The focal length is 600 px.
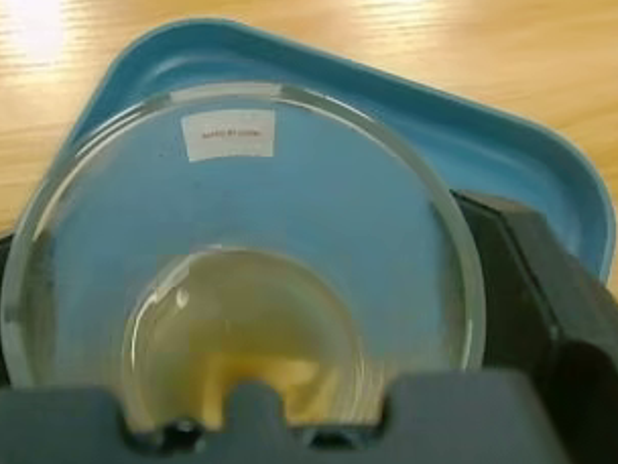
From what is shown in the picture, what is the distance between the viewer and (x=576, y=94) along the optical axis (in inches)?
9.08

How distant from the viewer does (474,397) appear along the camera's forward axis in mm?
58

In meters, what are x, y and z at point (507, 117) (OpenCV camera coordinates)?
(0.063, -0.037, 0.207)

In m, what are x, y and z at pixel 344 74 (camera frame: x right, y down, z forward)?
(0.012, -0.054, 0.212)

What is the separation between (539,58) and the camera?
0.24 metres

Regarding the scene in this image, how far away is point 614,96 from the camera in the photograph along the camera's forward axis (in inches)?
9.13

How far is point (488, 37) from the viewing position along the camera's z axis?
23.7 cm

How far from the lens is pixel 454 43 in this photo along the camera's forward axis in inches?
9.23

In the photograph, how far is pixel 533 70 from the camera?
0.765ft

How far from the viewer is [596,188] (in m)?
0.20

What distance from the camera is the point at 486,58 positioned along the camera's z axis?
0.765 feet
